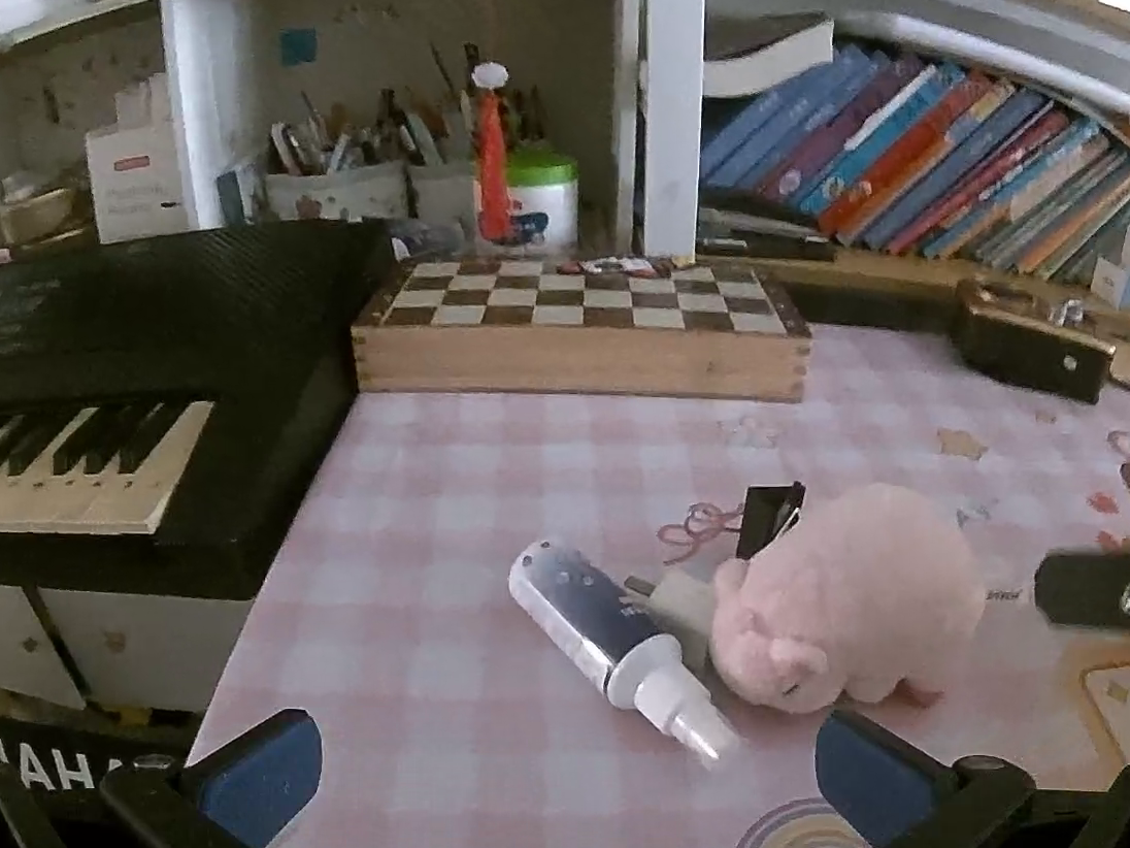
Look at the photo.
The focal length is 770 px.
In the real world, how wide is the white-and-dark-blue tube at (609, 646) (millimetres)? roughly 34 mm
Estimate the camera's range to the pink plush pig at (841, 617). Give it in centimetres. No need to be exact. roughly 25 cm
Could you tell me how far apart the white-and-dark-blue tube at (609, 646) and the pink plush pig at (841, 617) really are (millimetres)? roughly 84 mm
